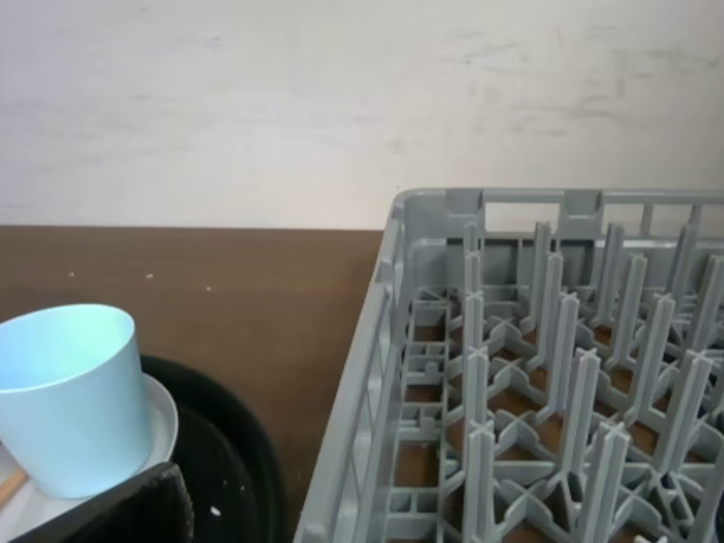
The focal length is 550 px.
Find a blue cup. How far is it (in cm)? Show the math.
Position in the image: (78, 448)
Edge pixels: (37, 312), (68, 498)
Size in pixels = sqrt((68 - 37)^2 + (498 - 312)^2) = 189 px
Physical size ≈ 10.1 cm
Depth = focal length * physical size / size in pixels = 550 * 10.1 / 189 = 29.4 cm
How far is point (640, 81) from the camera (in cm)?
54.4
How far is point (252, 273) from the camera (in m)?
0.542
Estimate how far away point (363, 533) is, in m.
0.216
